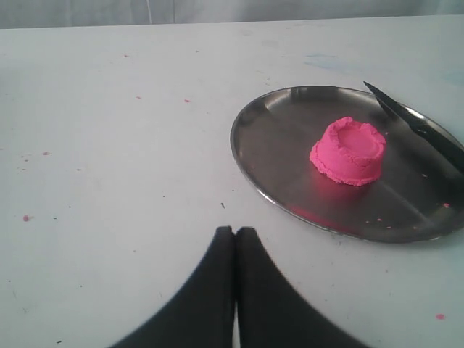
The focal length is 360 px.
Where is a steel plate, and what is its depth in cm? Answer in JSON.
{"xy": [283, 145], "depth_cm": 40.0}
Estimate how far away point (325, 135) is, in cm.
37.0
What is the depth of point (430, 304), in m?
0.260
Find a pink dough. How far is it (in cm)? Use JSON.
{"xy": [349, 151], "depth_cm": 34.8}
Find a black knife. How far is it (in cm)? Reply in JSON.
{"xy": [420, 130], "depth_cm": 41.5}
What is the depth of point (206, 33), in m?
0.681
